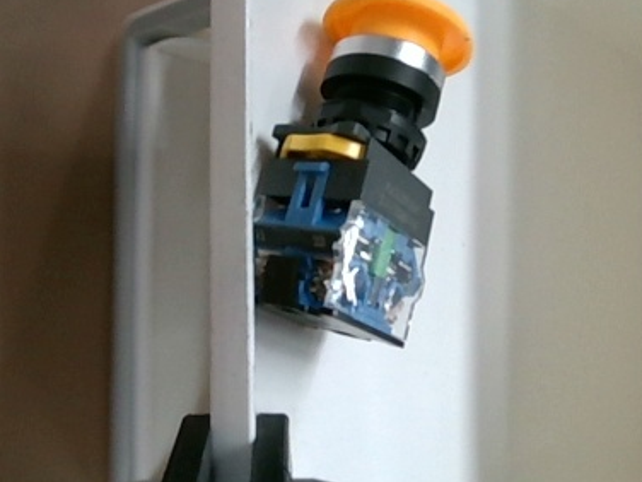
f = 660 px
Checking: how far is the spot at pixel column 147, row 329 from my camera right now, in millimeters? About 368 millimeters from the camera.
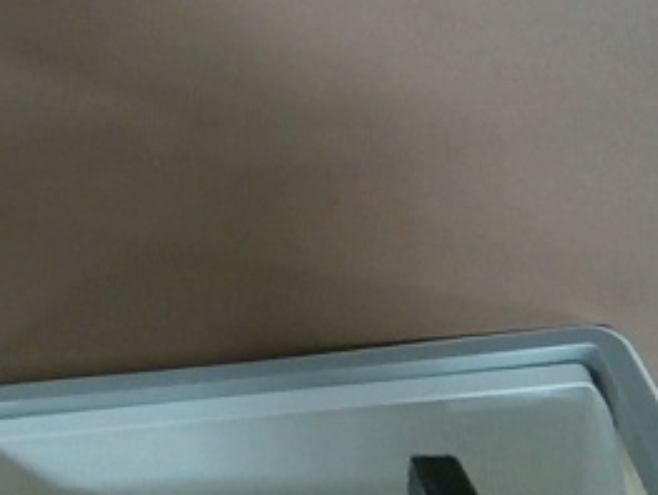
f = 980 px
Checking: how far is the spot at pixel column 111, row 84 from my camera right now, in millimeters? About 331 millimeters from the camera.
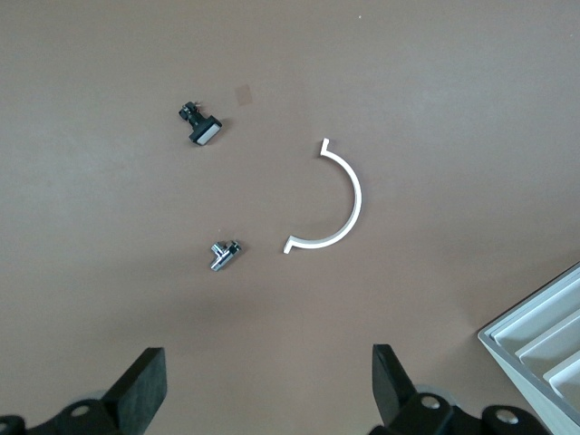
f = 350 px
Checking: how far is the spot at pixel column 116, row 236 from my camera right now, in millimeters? About 596 millimeters from the camera.
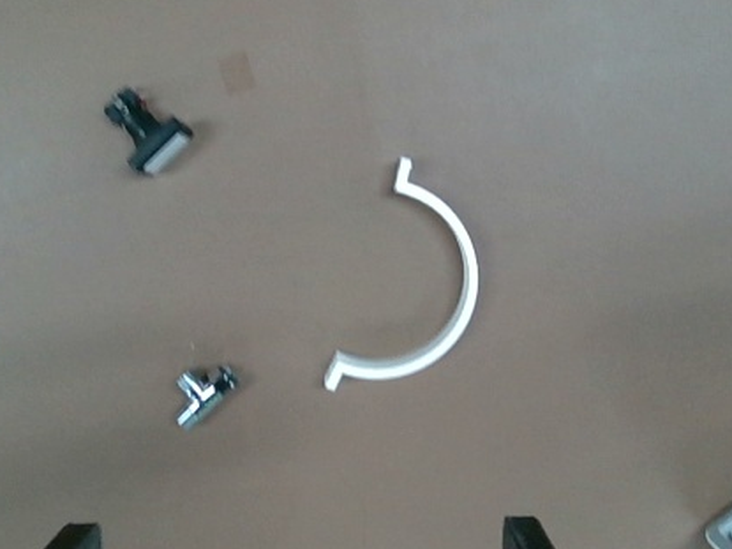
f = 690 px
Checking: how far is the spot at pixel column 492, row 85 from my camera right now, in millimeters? About 548 millimeters from the camera.
